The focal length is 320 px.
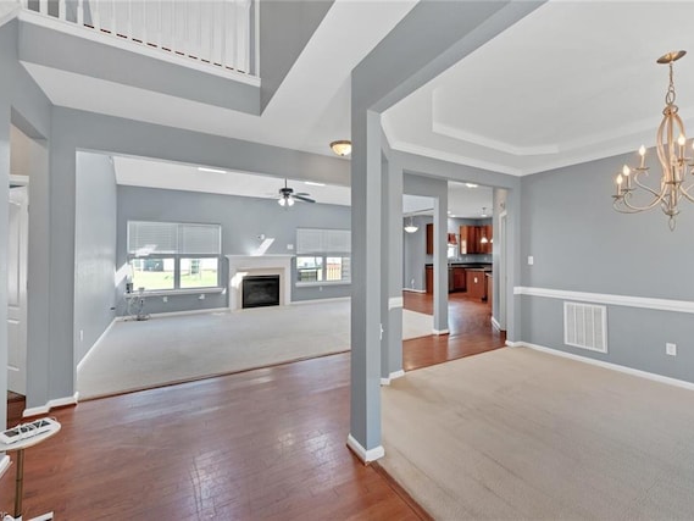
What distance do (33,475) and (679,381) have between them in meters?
5.58

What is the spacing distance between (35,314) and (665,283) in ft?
20.4

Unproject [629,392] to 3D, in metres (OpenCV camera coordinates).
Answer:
(2.83, 1.31, 3.08)

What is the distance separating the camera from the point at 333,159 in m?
4.15

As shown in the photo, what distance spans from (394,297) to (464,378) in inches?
46.7

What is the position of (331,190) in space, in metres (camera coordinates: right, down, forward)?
(-0.40, -1.81, 8.30)

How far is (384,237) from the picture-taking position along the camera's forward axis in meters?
3.46

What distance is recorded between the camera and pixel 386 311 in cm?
331

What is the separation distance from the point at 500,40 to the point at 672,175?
163 cm

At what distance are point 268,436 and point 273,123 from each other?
277cm

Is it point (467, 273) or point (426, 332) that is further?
point (467, 273)

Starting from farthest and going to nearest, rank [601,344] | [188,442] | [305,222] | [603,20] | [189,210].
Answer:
[305,222], [189,210], [601,344], [188,442], [603,20]

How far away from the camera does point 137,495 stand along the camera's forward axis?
1.90m

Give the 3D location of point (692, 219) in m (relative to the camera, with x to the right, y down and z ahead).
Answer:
(3.54, -0.42, 3.14)

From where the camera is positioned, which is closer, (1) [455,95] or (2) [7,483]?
(2) [7,483]

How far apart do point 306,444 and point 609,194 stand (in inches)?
170

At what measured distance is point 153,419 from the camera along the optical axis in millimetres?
2805

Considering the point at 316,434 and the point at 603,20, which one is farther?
the point at 316,434

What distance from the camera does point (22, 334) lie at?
128 inches

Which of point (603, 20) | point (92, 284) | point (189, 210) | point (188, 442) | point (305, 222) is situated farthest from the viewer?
point (305, 222)

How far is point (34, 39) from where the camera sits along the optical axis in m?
2.27

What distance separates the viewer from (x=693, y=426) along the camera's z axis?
8.04 ft

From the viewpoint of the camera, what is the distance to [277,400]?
3087mm
